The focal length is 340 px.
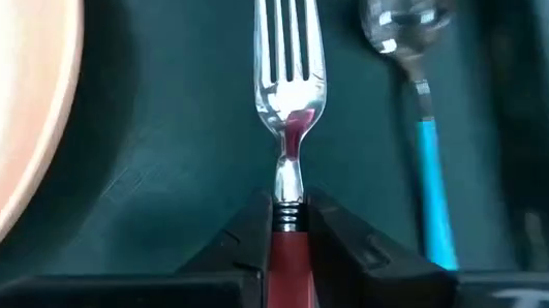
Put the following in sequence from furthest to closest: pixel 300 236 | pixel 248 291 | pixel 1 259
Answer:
pixel 1 259, pixel 300 236, pixel 248 291

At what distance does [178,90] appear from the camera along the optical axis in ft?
0.464

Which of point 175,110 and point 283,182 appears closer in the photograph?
point 283,182

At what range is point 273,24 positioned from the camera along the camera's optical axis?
120mm

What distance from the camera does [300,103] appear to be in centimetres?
11.3

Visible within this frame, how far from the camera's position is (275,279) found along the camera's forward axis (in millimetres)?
91

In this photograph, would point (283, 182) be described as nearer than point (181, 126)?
Yes

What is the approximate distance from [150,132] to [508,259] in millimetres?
164

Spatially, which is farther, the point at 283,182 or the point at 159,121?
the point at 159,121

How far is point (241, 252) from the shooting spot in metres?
0.065

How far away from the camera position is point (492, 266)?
15.0 centimetres

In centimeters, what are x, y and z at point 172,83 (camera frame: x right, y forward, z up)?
(-4.4, 14.1, 3.0)

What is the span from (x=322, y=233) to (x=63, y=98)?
0.312 ft

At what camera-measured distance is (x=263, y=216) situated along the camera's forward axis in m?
0.082

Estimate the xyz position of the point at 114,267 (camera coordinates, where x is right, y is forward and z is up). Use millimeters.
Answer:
(-61, 126, -43)

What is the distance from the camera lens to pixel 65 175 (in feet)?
0.425

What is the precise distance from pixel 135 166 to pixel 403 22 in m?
0.131

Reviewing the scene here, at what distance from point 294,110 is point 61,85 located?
79 millimetres

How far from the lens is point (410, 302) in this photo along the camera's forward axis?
48 millimetres

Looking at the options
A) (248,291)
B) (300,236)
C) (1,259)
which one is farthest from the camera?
(1,259)

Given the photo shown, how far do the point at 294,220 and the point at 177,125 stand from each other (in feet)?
0.230

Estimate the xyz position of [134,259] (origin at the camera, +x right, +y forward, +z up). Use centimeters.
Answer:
(-5.4, 12.8, -4.1)

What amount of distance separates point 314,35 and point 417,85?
2.41 inches
